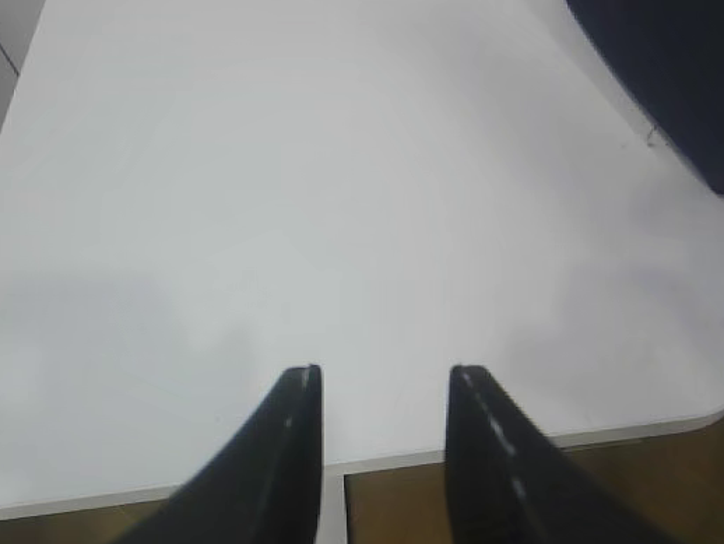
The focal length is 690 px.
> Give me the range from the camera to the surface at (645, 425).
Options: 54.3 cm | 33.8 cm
33.8 cm
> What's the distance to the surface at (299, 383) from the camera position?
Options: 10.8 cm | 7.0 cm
10.8 cm
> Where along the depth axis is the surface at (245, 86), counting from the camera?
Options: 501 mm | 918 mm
501 mm
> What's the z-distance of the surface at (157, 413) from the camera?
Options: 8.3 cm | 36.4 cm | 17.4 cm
36.4 cm
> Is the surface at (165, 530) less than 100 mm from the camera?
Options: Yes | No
Yes
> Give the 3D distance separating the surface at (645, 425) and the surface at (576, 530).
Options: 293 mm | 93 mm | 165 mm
293 mm
